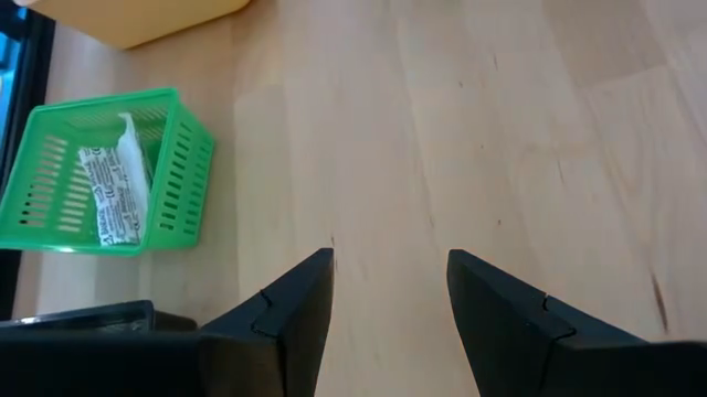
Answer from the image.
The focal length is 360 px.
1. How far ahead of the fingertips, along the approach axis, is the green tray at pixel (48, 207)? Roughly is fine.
Still 0.17 meters.
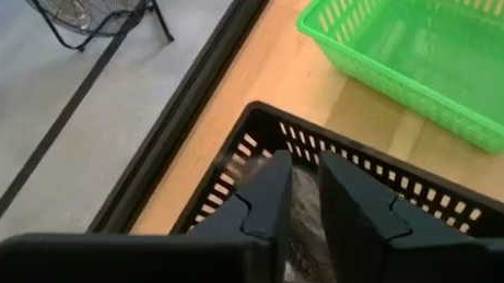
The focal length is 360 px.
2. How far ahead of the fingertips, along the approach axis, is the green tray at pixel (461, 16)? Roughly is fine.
Still 0.17 meters.
